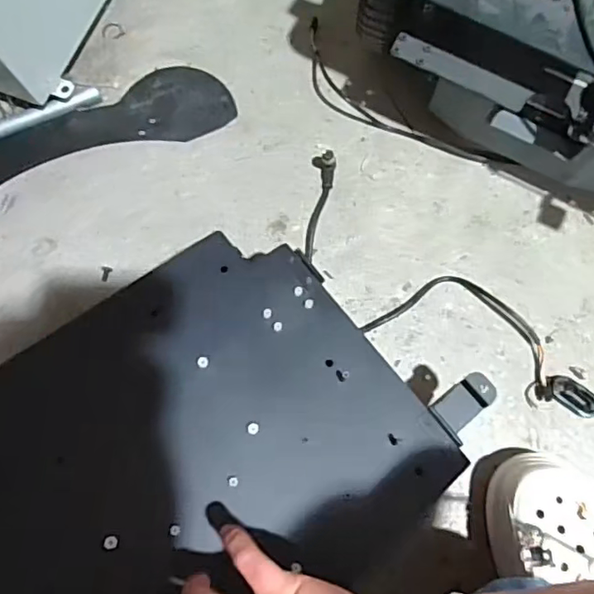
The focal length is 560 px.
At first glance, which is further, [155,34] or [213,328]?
[155,34]

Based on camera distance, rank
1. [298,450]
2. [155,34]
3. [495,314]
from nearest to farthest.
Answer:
[298,450], [495,314], [155,34]

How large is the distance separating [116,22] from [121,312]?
39.5cm

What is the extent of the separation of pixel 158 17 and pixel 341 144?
0.267 m

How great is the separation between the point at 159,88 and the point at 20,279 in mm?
255

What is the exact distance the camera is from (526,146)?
536 mm

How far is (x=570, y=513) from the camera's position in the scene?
465 millimetres

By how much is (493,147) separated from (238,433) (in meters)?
0.372

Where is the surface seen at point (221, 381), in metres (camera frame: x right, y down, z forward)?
(-0.059, 0.067, 0.454)

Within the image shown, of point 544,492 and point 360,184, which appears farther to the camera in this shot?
point 360,184

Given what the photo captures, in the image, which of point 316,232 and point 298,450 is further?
point 316,232

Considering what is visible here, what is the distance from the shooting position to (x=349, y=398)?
1.508 ft

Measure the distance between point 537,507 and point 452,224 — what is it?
284mm

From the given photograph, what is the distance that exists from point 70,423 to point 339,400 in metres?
0.203

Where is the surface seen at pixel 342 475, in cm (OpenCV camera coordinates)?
(3.6, 13.7, 44.0)

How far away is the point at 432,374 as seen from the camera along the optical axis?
56.3 centimetres

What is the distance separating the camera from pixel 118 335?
453 mm

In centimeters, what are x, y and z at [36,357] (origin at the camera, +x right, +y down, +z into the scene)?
(-19.6, 4.5, 43.8)

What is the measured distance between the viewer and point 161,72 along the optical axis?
2.084ft

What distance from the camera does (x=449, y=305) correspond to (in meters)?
0.578

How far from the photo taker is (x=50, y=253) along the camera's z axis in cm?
60.1

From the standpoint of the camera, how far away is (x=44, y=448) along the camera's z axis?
1.375 ft

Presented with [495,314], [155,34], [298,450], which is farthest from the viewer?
[155,34]
